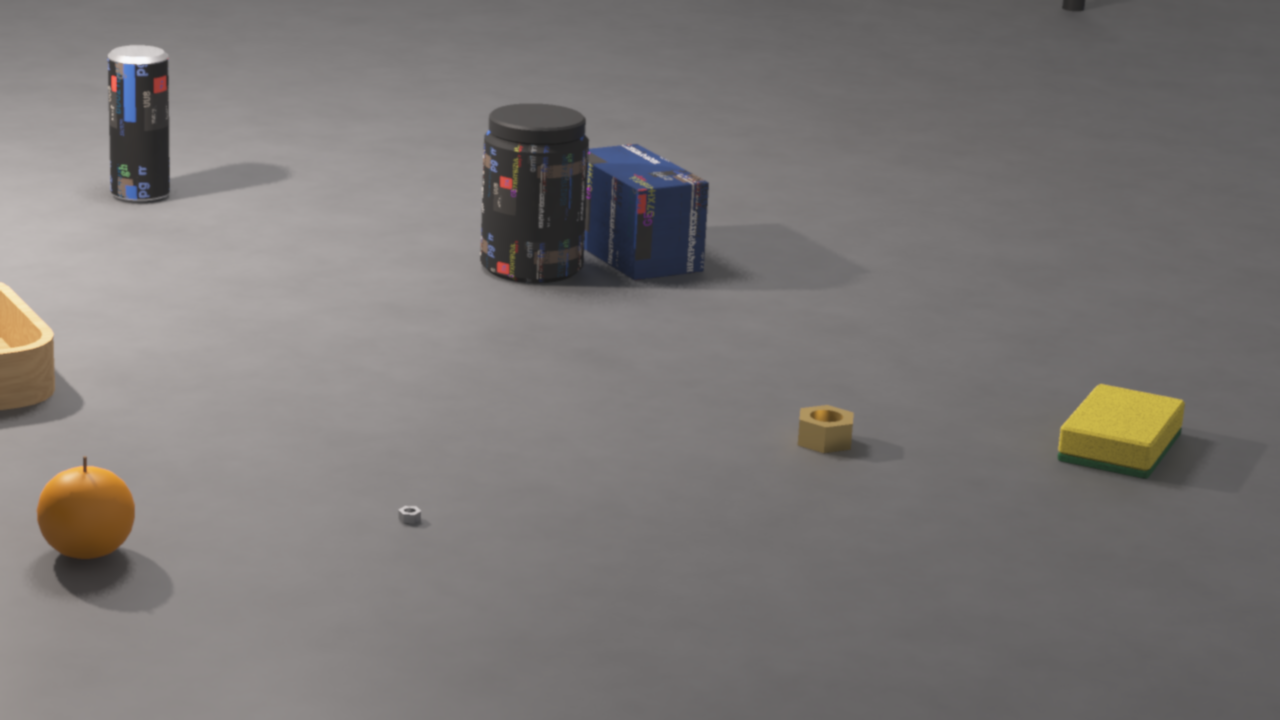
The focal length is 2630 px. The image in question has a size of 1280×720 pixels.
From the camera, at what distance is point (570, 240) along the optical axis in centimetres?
220.1

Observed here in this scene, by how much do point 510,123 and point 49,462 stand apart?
1.780 feet

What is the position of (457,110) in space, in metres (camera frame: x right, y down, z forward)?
(-0.188, -0.258, 2.712)

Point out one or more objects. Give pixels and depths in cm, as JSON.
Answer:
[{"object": "can", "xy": [139, 124], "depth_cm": 232.9}, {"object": "jar", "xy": [534, 193], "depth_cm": 217.2}]

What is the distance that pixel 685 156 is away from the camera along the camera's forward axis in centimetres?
259.3

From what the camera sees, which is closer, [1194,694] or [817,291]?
[1194,694]

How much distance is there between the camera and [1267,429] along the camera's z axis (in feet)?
6.47

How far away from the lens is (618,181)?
2.23 m

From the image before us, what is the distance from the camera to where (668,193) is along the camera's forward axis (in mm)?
2212

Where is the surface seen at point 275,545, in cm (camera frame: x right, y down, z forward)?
(-23.4, 11.9, 168.9)

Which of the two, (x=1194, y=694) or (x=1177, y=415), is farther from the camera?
(x=1177, y=415)

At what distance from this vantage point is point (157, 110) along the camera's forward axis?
2.33 meters

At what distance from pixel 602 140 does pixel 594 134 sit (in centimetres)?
2.3

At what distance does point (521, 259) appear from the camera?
2.19 metres

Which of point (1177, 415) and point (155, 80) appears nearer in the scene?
point (1177, 415)

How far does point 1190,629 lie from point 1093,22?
1730mm

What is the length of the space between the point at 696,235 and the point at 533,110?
0.17m

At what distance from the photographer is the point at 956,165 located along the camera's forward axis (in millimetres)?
2612
